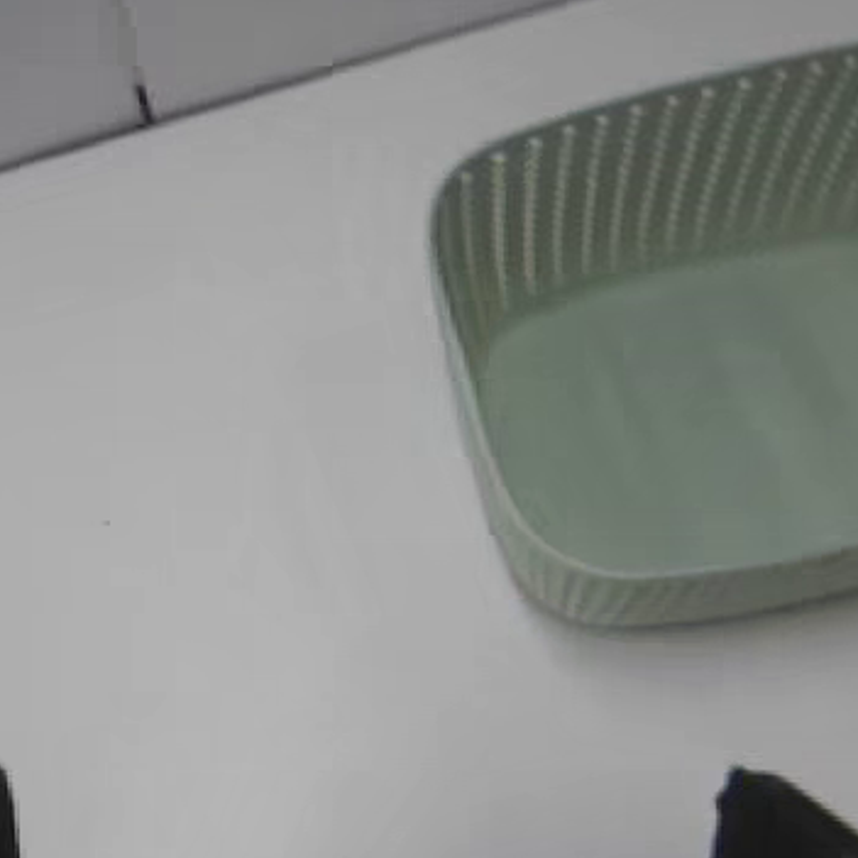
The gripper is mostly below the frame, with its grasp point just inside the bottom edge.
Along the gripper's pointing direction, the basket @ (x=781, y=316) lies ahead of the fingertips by 33.9 cm.
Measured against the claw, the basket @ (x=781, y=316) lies right.
